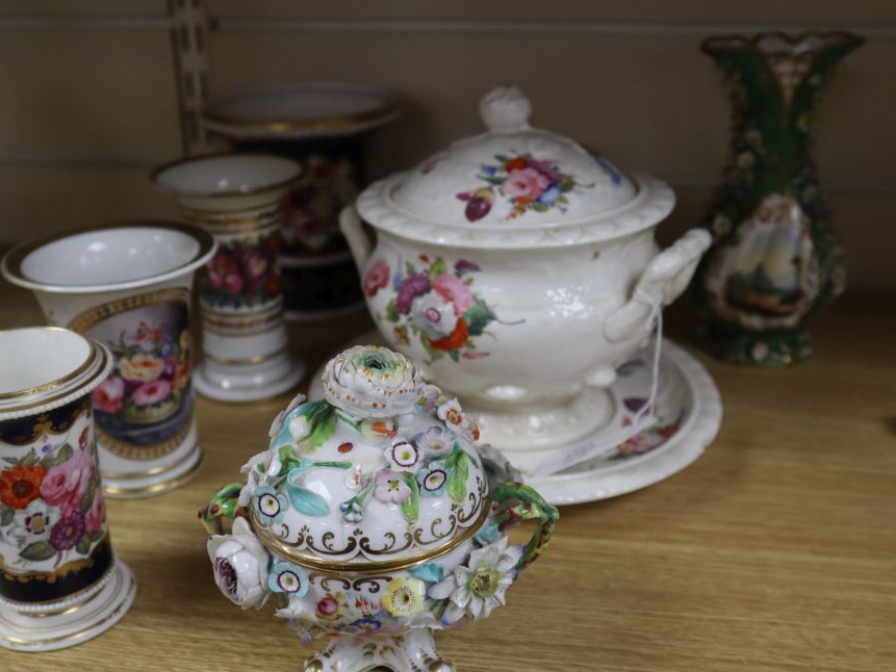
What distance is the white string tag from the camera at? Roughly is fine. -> 74 centimetres
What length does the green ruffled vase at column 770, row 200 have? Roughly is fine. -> 17 centimetres
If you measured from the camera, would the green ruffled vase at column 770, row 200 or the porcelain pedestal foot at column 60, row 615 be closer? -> the porcelain pedestal foot
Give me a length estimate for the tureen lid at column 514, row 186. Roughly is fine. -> 13 centimetres
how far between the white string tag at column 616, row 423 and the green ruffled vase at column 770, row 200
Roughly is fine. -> 15 centimetres
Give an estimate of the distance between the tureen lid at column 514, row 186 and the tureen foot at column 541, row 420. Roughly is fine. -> 12 centimetres
